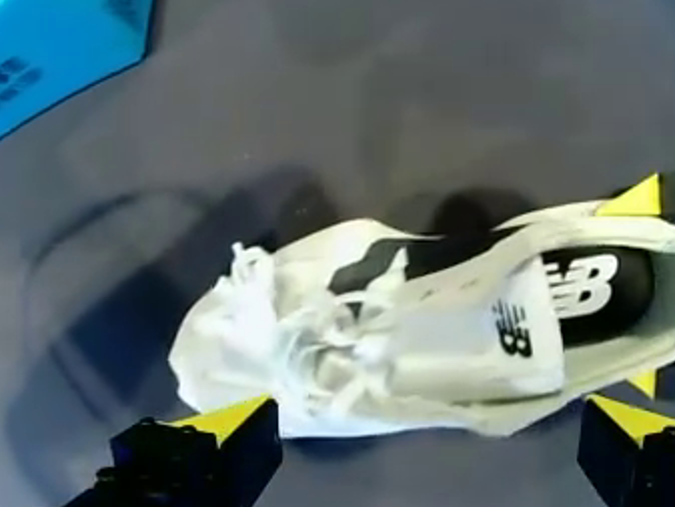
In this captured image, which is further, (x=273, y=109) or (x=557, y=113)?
(x=273, y=109)

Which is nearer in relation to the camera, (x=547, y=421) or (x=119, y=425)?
(x=547, y=421)

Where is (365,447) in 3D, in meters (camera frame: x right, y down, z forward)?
(0.013, 0.125, 0.254)

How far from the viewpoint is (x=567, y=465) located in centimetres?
22.2

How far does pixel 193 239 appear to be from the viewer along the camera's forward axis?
0.280m

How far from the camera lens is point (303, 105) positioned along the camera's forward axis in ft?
0.855

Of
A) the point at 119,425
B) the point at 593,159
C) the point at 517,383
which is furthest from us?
the point at 119,425

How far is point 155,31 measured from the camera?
0.961 feet

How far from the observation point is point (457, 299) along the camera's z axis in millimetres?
143

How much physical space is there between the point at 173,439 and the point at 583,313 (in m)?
0.193

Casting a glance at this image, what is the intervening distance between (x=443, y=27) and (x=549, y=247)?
0.562 ft

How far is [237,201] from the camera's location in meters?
0.272

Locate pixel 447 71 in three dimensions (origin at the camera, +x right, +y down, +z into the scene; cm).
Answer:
(6.4, -11.3, 23.9)

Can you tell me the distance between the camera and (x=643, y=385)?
16.5cm

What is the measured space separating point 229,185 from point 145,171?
0.253 ft

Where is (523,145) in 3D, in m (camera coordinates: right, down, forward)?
(0.109, -0.065, 0.228)

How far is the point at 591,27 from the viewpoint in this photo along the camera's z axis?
0.215 metres

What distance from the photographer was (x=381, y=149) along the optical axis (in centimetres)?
24.9

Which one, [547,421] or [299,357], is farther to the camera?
[547,421]

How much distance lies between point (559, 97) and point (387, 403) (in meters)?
0.205

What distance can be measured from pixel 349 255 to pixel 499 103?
131 millimetres

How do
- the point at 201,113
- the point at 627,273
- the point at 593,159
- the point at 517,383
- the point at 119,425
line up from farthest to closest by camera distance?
1. the point at 119,425
2. the point at 201,113
3. the point at 593,159
4. the point at 627,273
5. the point at 517,383

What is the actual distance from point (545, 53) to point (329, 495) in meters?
0.329
